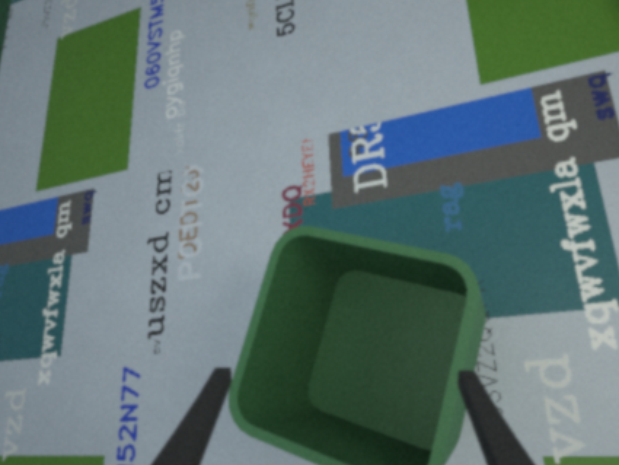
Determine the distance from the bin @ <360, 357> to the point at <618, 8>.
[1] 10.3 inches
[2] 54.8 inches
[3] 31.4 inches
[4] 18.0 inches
1
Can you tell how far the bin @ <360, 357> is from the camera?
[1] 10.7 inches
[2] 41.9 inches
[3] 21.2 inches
1
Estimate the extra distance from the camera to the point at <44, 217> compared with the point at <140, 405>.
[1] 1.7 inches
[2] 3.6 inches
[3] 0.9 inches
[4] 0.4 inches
2
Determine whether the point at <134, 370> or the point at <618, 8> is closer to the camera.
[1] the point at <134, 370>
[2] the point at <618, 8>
2
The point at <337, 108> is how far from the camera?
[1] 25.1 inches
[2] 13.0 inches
2
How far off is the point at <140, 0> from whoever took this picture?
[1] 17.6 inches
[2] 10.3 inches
1
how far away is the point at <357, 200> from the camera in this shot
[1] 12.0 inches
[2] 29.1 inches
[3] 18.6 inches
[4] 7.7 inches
1
